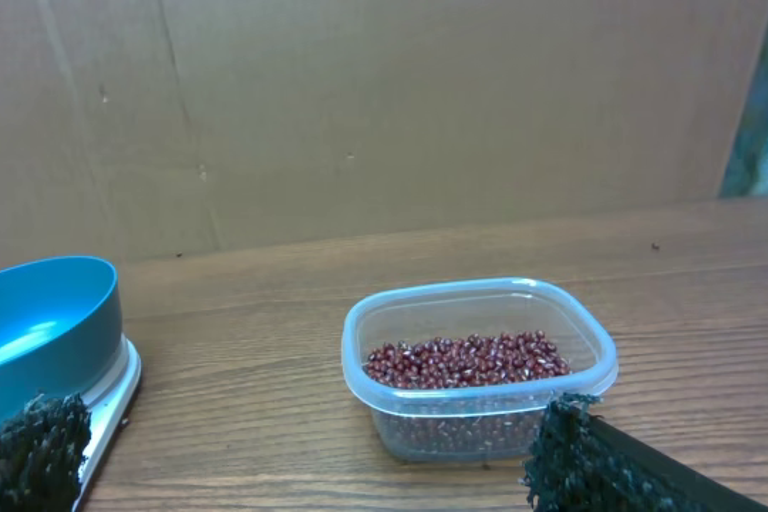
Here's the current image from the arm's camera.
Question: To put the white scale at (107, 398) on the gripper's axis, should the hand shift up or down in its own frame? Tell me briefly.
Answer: You'd move down.

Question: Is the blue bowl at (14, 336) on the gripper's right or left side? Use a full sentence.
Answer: Horizontally, the blue bowl at (14, 336) is offset from the gripper to the left.

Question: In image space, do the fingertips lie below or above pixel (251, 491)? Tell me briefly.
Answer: In the 2D image, the fingertips are above pixel (251, 491).

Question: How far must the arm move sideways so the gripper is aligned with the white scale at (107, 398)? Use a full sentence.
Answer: The horizontal offset in the image from the tool tip to the white scale at (107, 398) is 164 mm to the left.

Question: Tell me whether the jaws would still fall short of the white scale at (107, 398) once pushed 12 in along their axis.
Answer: No.

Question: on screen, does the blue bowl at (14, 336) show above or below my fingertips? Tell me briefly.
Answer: In the picture, the blue bowl at (14, 336) is above the fingertips.

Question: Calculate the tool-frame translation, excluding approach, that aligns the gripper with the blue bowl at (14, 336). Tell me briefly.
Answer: Shift 271 mm to the left and 166 mm down.

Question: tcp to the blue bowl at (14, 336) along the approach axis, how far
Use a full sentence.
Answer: The approach depth from the fingertips to the blue bowl at (14, 336) is about 267 mm.

